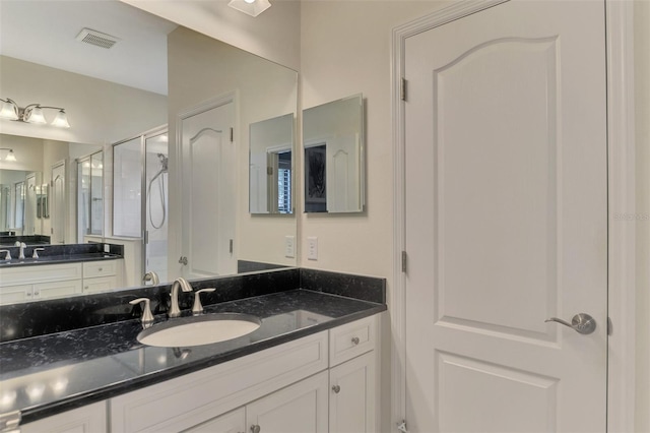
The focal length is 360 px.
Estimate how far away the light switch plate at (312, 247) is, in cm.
195.7
